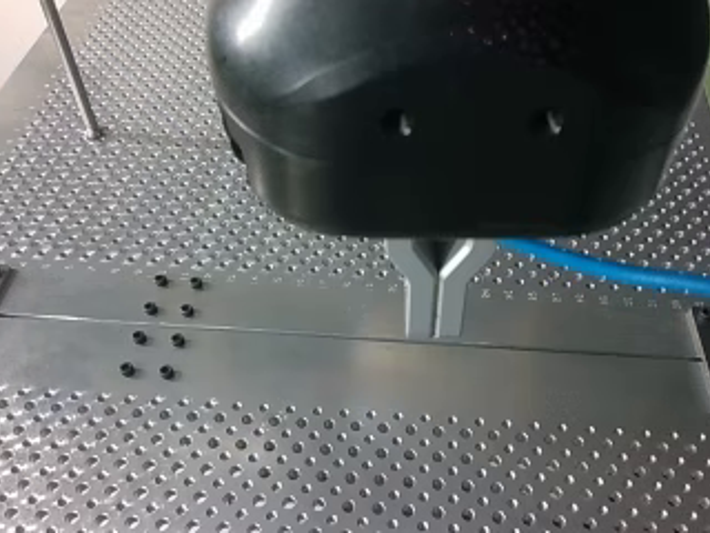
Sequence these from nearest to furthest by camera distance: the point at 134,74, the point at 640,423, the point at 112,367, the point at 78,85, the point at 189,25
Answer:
the point at 640,423 < the point at 112,367 < the point at 78,85 < the point at 134,74 < the point at 189,25

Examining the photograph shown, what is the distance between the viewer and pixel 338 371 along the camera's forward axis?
0.520 metres

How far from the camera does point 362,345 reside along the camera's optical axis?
0.537m

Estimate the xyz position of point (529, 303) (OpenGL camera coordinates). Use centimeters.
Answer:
(14.7, -3.1, -56.3)

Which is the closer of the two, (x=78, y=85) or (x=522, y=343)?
(x=522, y=343)

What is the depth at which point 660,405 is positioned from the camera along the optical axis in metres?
0.496

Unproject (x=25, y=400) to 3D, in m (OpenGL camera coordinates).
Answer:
(-0.242, -0.099, -0.507)

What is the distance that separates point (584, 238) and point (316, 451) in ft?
1.034

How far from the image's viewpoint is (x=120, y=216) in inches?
25.15

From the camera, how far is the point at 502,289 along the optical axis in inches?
22.58

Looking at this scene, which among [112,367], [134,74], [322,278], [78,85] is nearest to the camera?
[112,367]

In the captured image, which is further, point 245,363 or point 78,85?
point 78,85

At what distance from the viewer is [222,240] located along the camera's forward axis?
0.617 meters

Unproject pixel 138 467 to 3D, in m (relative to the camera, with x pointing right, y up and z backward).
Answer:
(-0.149, -0.139, -0.470)

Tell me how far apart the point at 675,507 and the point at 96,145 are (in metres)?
0.620

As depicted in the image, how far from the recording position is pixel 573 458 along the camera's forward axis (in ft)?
1.533

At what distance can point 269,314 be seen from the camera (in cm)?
55.9

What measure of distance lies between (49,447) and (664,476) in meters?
0.432

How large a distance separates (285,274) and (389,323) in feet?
0.341

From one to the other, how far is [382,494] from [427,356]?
11.9 centimetres

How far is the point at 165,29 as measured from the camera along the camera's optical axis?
2.831 feet

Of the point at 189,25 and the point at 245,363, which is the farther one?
the point at 189,25

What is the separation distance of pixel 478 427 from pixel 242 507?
0.570 ft
